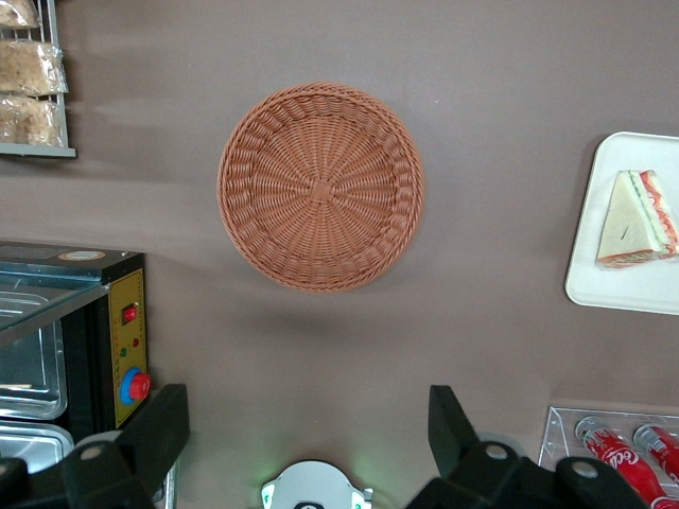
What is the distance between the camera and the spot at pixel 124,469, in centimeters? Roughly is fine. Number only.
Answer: 10
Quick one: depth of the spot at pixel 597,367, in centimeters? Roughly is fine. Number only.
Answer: 68
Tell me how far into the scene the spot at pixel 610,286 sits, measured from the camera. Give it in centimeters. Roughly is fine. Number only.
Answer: 65
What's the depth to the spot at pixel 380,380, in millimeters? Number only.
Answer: 702
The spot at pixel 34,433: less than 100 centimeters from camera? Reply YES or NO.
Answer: YES
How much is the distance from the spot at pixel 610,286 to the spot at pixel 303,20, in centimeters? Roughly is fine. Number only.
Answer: 62
